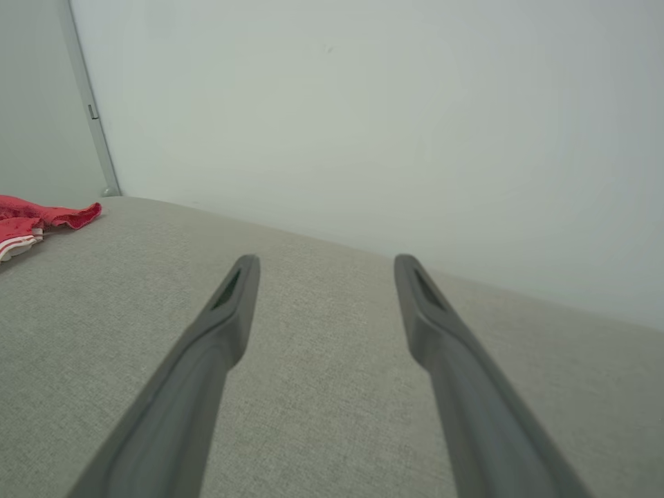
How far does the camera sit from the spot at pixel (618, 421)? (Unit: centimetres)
25.4
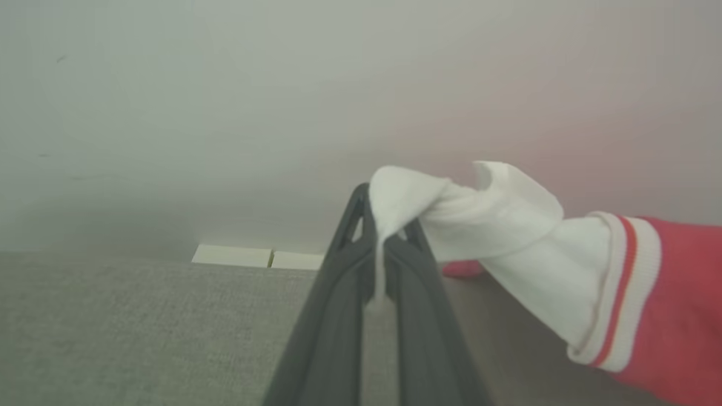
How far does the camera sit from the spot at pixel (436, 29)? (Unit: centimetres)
26.8
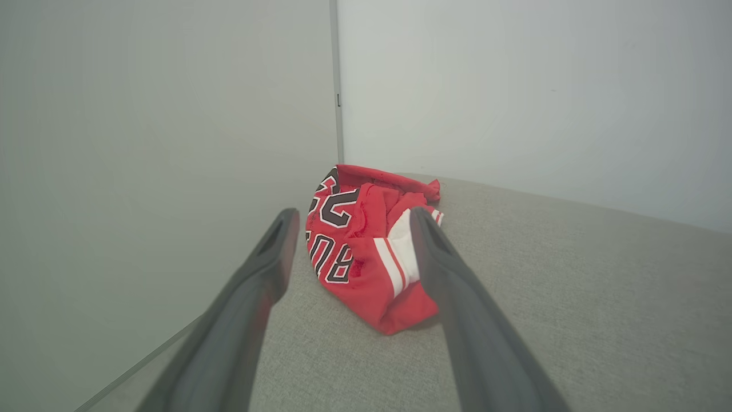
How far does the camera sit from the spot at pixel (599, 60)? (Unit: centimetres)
52.6
